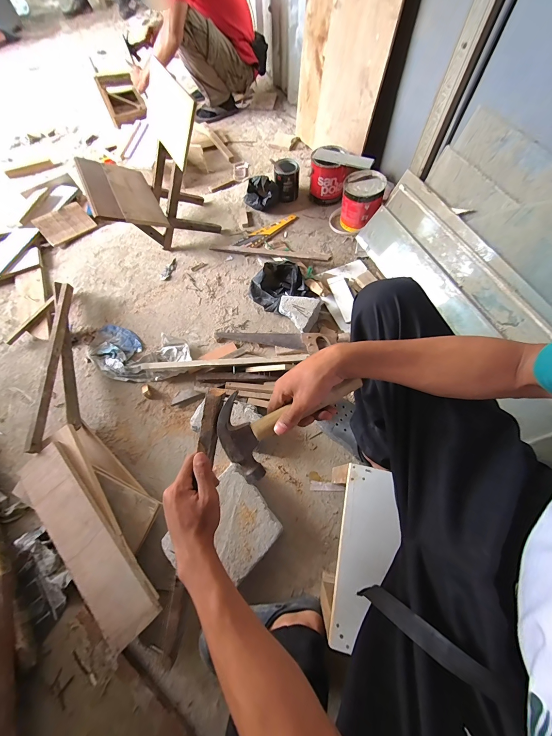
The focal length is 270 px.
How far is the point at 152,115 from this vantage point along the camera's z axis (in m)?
0.902

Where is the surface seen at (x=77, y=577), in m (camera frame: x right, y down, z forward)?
(-0.440, 0.465, 0.607)

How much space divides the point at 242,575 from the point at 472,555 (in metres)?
0.490

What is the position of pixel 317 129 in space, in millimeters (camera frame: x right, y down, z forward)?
(193, -1096, 1259)

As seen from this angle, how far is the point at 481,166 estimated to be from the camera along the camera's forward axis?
77.1cm

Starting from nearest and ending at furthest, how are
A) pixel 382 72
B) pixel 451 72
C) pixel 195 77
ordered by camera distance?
pixel 451 72
pixel 382 72
pixel 195 77

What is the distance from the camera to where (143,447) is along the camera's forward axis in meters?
0.806

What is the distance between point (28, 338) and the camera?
3.228ft

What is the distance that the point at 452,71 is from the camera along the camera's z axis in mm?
729

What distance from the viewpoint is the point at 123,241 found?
1166 millimetres

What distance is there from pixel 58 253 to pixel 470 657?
162.1 centimetres

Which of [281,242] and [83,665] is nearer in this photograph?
[83,665]

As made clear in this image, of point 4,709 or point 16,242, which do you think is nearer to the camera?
point 4,709

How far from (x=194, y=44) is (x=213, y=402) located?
1.768m

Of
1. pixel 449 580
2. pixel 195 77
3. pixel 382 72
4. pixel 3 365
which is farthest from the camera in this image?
pixel 195 77

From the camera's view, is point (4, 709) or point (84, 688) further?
point (84, 688)

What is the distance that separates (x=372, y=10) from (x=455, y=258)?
80.7cm

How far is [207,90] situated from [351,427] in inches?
73.79

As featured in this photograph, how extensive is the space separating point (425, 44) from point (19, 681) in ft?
5.841

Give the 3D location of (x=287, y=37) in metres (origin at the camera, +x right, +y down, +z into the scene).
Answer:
(0.060, -1.661, 1.374)

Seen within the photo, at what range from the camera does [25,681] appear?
0.573 metres

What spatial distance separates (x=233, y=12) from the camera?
1.267m

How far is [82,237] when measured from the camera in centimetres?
119.3
